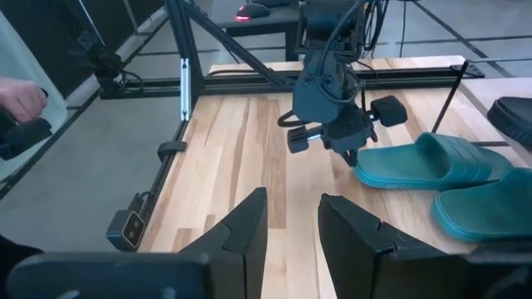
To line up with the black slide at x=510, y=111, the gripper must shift right.
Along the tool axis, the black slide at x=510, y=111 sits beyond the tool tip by 216mm.
